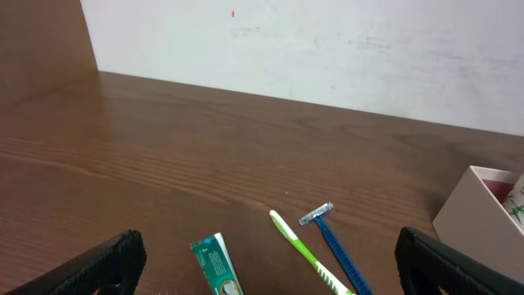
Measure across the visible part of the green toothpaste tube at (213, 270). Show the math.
Real size ≈ 2.6 cm
Edges: (204, 274), (230, 263)
Size in pixels = sqrt((230 - 204)^2 + (274 - 263)^2) = 28 px
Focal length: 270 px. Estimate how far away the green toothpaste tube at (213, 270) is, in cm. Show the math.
Distance from the camera = focal length * real size / size in pixels = 270 * 2.6 / 28 = 25.1 cm
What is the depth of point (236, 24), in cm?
54.8
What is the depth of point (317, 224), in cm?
31.3
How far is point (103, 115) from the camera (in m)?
0.49
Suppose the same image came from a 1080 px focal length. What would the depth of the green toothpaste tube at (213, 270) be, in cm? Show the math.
Distance from the camera = focal length * real size / size in pixels = 1080 * 2.6 / 28 = 100.3 cm
